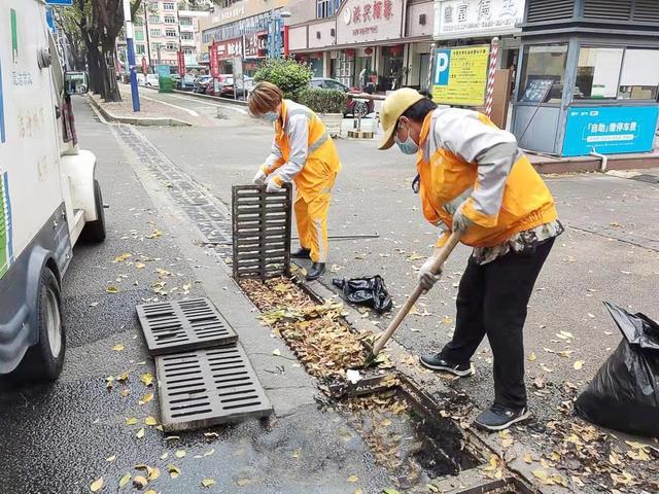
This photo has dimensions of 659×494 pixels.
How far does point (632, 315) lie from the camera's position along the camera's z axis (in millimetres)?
2996

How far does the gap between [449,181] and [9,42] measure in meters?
2.34

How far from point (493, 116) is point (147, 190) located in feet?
23.1

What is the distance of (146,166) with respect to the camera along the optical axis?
10836 mm

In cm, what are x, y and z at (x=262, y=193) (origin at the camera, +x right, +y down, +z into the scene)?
(-55, -43, 470)

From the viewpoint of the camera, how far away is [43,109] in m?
3.71

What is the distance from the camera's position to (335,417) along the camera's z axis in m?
3.05

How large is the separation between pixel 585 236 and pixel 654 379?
4.08m

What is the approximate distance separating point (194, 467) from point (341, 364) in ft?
3.83

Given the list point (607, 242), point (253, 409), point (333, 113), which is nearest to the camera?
point (253, 409)

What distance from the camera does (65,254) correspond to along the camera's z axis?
4.07 m

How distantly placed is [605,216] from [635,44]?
15.5 feet

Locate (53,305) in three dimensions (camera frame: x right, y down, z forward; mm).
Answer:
(-1640, 345, 3396)

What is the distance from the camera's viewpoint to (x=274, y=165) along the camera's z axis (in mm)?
5078

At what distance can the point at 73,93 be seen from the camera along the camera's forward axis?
5148 millimetres

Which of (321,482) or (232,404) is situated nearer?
(321,482)

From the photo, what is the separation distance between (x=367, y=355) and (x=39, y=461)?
1855mm

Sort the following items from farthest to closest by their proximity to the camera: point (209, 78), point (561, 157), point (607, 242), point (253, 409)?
point (209, 78) → point (561, 157) → point (607, 242) → point (253, 409)

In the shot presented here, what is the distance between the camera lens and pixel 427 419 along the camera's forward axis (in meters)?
3.05

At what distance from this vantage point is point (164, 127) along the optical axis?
1788cm

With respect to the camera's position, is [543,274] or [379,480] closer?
[379,480]

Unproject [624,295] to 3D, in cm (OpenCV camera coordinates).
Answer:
(243, 40, 471)

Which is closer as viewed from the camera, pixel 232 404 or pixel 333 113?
pixel 232 404
